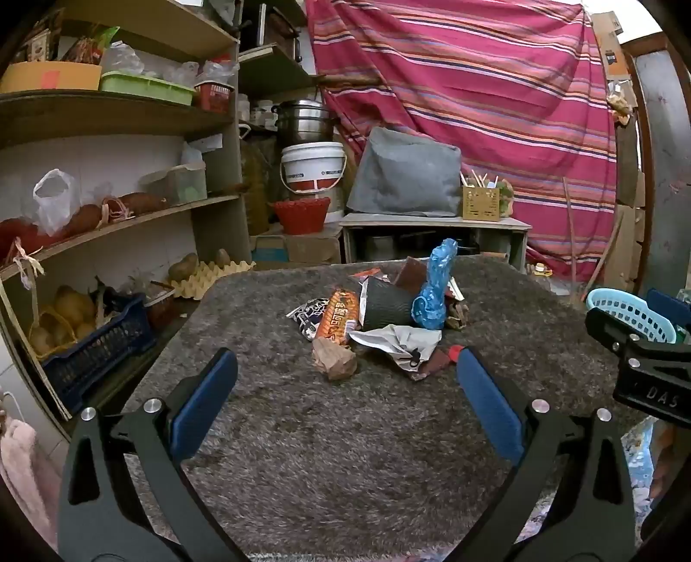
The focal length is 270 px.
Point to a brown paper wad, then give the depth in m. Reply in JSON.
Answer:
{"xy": [332, 358], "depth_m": 0.278}

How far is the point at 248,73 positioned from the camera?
0.83 m

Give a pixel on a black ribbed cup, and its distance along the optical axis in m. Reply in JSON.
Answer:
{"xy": [384, 306], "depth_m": 0.356}

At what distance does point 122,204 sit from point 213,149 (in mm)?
473

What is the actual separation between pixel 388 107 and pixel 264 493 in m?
1.41

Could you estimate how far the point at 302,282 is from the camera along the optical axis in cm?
56.2

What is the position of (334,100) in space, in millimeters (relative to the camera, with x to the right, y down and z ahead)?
(-57, -921, 1185)

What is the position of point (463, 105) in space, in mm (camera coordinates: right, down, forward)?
(592, -863, 1053)

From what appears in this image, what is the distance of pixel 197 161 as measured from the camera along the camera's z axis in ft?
2.63

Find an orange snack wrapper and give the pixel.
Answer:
(341, 317)

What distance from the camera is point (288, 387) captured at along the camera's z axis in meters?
0.28

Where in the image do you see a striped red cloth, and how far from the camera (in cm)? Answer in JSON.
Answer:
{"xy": [474, 87], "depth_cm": 98.5}

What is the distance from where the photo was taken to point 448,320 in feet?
1.17

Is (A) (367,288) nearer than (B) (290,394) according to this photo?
No

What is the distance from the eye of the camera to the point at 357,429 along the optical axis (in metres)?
0.22

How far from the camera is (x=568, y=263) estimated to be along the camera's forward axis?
1195 millimetres

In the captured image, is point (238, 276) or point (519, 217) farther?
point (519, 217)

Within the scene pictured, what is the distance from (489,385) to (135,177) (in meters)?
0.96

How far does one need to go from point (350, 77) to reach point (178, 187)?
1031 mm

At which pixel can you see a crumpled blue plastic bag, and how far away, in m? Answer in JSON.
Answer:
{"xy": [431, 294], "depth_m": 0.327}

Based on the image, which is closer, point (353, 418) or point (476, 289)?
point (353, 418)

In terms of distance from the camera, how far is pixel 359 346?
1.155 feet
